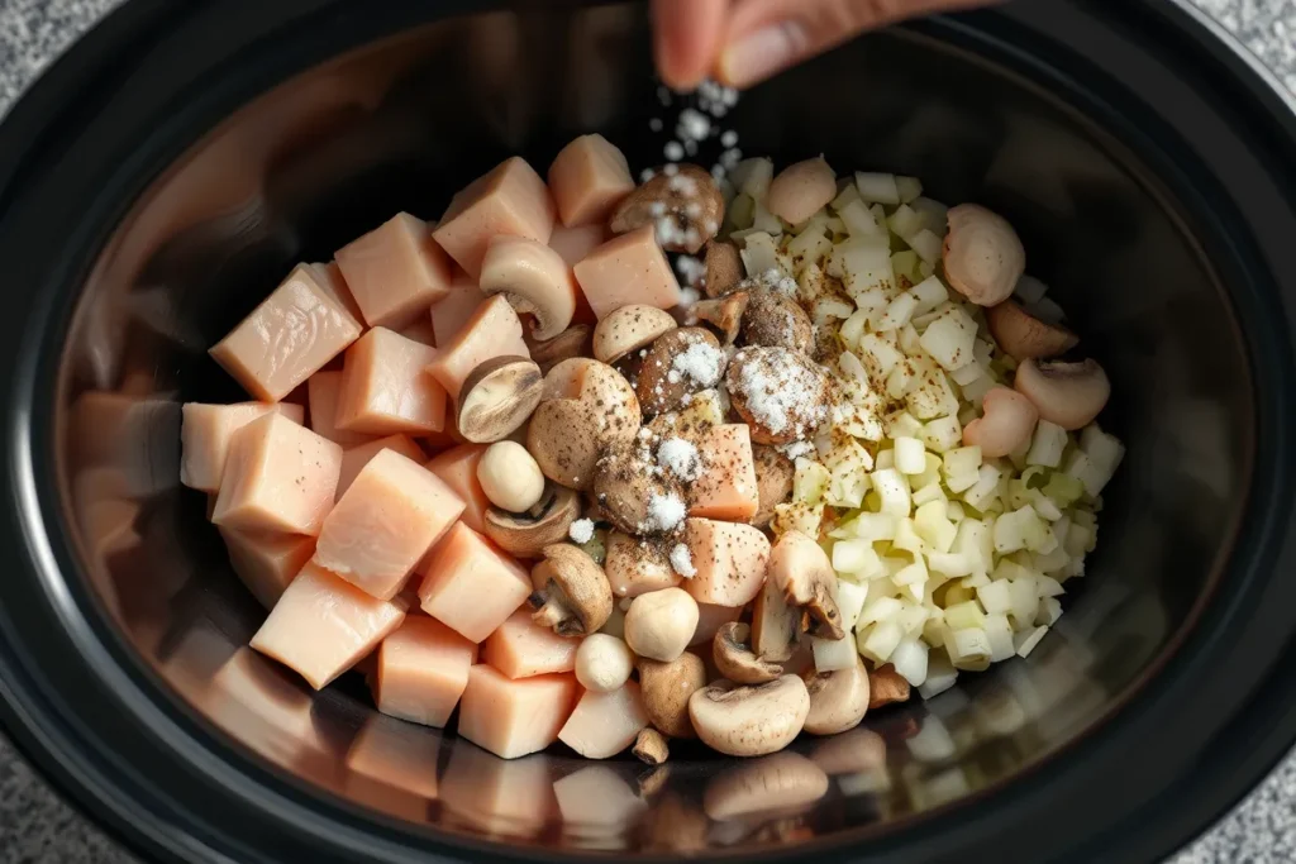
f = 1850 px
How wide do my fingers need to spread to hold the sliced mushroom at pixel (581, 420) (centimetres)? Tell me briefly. The width of the sliced mushroom at pixel (581, 420) is 2.3cm.
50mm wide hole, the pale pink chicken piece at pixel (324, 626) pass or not yes
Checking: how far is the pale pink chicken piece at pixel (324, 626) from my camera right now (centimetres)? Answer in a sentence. The range from the camera to the pale pink chicken piece at pixel (324, 626) is 42.0cm.
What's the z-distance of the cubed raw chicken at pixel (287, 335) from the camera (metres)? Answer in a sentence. In camera coordinates, the cubed raw chicken at pixel (287, 335) has a depth of 0.437m.
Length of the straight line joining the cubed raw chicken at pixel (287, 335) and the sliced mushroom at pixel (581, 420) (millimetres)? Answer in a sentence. The actual distance between the cubed raw chicken at pixel (287, 335) and the sliced mushroom at pixel (581, 420) is close to 72mm.
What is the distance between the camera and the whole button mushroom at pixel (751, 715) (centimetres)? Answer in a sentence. The whole button mushroom at pixel (751, 715) appears at a camera distance of 42.0cm.
